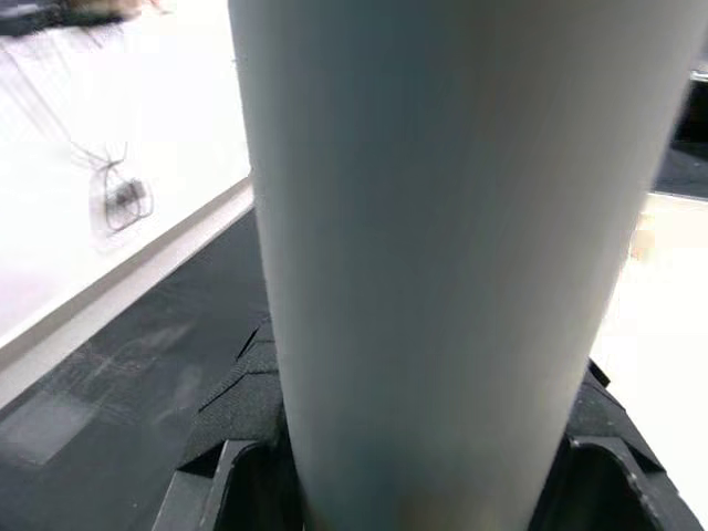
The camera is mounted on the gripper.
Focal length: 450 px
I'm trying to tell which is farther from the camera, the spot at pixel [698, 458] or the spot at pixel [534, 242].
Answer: spot at pixel [698, 458]
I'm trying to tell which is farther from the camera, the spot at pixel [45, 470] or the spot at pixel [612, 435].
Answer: spot at pixel [45, 470]
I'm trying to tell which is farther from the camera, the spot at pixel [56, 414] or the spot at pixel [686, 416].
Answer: spot at pixel [56, 414]
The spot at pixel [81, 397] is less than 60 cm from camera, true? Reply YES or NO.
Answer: YES.
